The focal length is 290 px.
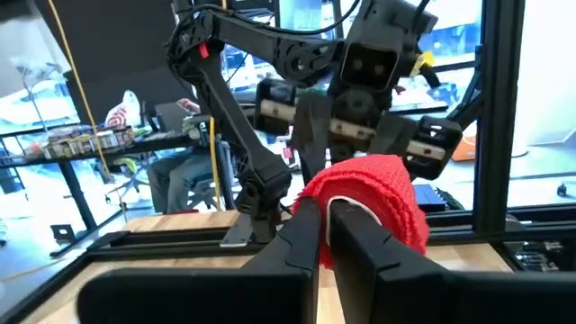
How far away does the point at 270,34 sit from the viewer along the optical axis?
0.397 m

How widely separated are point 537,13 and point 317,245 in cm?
338.5

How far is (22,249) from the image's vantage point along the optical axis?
256.3 centimetres

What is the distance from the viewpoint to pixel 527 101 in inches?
103.41

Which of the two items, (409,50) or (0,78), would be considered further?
(0,78)

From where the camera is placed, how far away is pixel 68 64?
10.700ft

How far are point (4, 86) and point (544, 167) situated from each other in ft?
18.218

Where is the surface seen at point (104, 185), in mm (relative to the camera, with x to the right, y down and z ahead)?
(-2121, 238, 3295)

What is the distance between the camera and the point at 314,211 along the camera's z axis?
9.4 cm

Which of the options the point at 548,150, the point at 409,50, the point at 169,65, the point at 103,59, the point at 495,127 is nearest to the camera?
the point at 409,50

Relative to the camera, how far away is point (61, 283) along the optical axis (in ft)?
1.701

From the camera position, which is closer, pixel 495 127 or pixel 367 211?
pixel 367 211

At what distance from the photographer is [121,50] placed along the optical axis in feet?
10.105

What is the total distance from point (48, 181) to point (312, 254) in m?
4.440

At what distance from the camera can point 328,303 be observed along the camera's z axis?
0.392 metres

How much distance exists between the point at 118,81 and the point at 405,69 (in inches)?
142.22

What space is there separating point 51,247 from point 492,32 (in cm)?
331.6

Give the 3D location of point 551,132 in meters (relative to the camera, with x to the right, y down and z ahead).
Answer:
(2.396, -0.297, 2.647)

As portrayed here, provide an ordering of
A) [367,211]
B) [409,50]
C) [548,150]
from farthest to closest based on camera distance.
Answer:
[548,150]
[409,50]
[367,211]

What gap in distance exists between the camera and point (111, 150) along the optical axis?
1959 mm

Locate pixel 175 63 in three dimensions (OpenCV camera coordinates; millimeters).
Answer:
(-200, -176, 501)

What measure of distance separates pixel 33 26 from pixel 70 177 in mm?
2019

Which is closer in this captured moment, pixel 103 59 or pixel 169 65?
pixel 169 65
